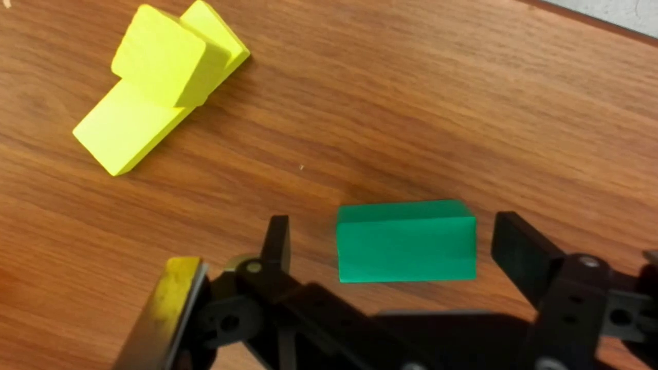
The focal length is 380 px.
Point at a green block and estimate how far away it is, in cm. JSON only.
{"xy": [405, 242], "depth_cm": 15.2}
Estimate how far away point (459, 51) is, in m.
0.173
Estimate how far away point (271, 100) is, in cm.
18.5
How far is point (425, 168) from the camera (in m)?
0.185
